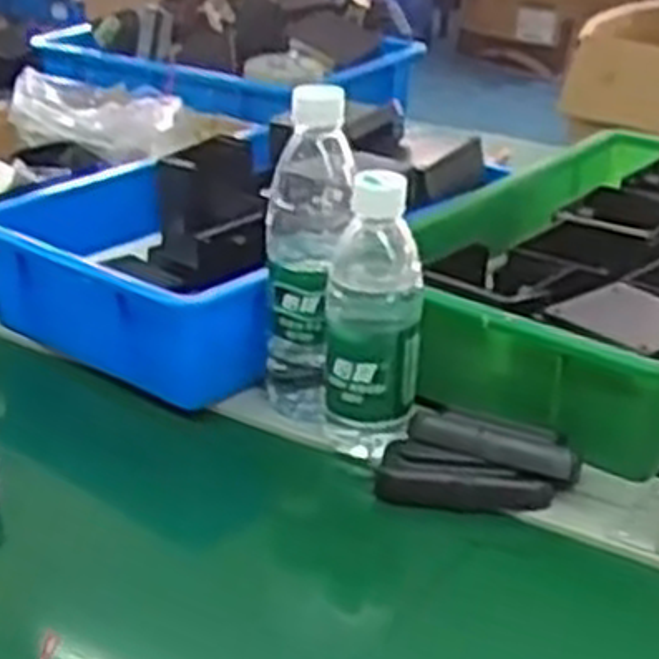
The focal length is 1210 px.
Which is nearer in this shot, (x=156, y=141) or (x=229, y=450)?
(x=229, y=450)

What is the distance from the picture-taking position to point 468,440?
0.788 meters

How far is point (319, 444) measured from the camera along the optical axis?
862 mm

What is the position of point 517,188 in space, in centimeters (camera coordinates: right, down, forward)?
(15.7, -11.7, 107.8)

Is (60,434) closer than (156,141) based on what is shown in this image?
Yes

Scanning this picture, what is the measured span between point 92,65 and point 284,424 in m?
0.754

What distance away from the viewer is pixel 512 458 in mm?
776

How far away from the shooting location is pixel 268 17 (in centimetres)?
145.6

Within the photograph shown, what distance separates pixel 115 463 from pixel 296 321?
0.267 metres

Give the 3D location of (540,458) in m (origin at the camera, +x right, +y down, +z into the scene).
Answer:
(0.132, 0.082, 0.780)

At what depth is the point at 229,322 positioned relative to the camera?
87.2 cm

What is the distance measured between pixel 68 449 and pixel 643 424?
49.3cm

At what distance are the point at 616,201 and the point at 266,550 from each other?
1.357 feet

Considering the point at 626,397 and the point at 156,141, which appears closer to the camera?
the point at 626,397

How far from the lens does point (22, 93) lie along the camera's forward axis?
1302mm

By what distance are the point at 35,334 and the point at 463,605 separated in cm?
39.9

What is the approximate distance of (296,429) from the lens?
2.871 ft

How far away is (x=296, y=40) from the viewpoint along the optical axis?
146.1cm

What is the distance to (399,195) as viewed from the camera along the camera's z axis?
76.9 centimetres

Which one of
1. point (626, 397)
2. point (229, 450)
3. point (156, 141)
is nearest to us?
point (626, 397)

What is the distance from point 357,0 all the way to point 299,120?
789 mm

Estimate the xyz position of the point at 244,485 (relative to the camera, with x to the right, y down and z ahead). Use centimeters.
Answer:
(-6.6, 12.2, 94.4)

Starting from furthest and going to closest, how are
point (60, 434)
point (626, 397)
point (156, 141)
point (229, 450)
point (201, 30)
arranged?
point (201, 30) > point (156, 141) > point (60, 434) > point (229, 450) > point (626, 397)
